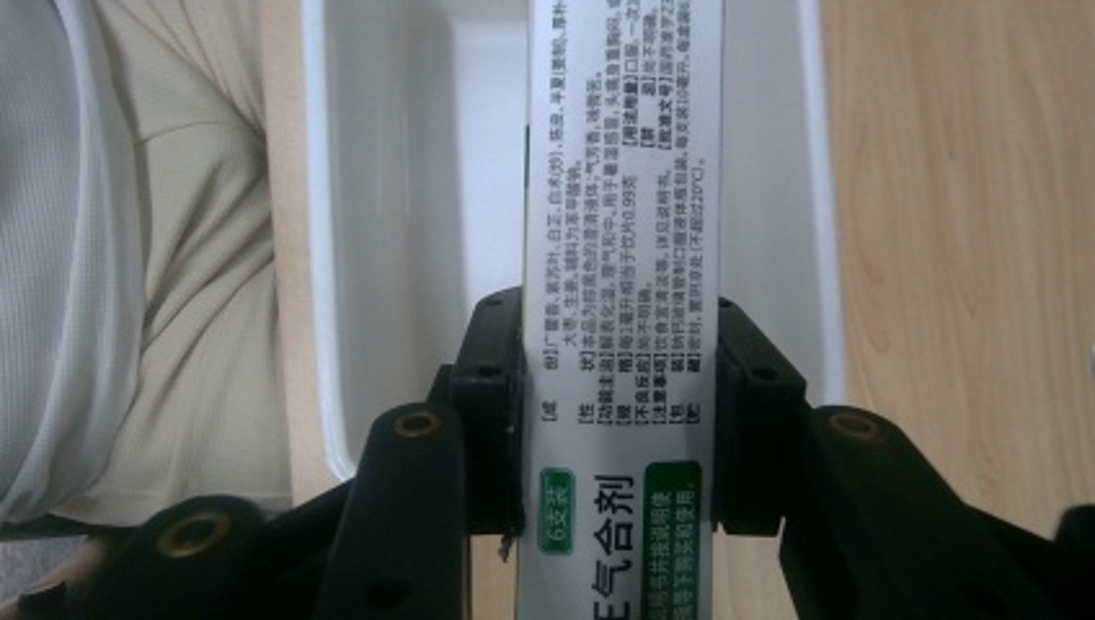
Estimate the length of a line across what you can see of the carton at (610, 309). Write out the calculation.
Real size ≈ 3.0 cm
Endpoints: (523, 308), (717, 311)
Apparent size = √((717 − 523)² + (311 − 308)²) = 194 px
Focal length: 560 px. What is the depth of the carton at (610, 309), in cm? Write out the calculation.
Depth = focal length × real size / apparent size = 560 × 3.0 / 194 = 8.7 cm
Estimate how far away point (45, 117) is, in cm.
29.0
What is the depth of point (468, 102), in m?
0.317
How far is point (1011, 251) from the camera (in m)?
0.352
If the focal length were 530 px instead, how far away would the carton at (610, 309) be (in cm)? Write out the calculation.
Depth = focal length × real size / apparent size = 530 × 3.0 / 194 = 8.2 cm
